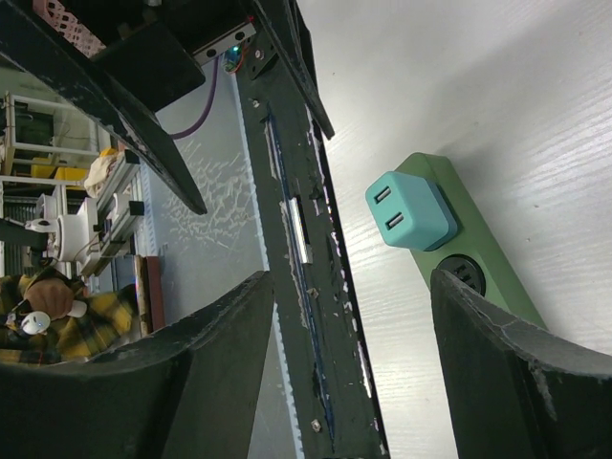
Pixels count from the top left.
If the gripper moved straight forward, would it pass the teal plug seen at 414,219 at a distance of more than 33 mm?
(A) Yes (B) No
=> (A)
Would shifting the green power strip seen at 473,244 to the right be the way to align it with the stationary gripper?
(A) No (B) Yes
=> (A)
